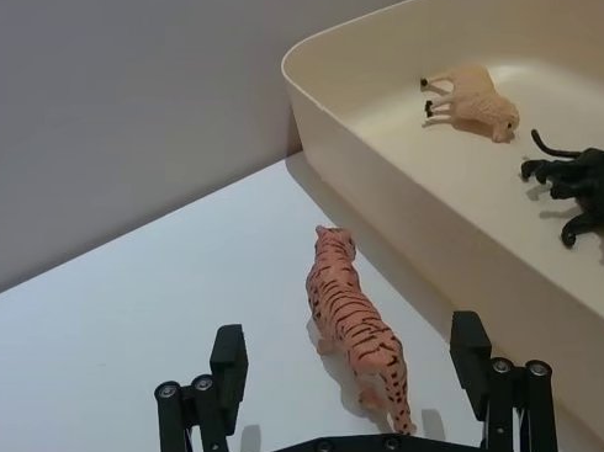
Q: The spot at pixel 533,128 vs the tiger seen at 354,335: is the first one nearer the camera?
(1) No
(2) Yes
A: (1) No
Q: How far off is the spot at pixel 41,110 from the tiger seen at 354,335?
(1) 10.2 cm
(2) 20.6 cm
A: (2) 20.6 cm
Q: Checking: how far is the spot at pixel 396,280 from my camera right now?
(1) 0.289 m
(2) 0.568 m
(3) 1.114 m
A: (1) 0.289 m
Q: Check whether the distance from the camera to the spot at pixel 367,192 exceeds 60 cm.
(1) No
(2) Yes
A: (1) No
